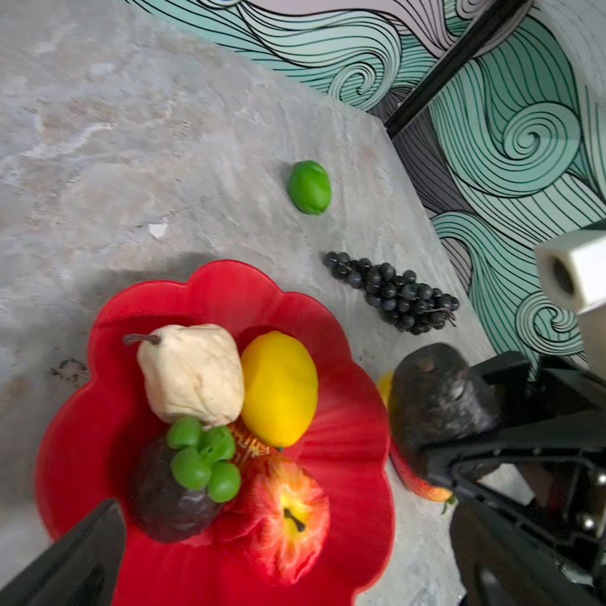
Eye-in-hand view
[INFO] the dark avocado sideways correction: 7.3 cm right
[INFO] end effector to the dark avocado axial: 6.5 cm
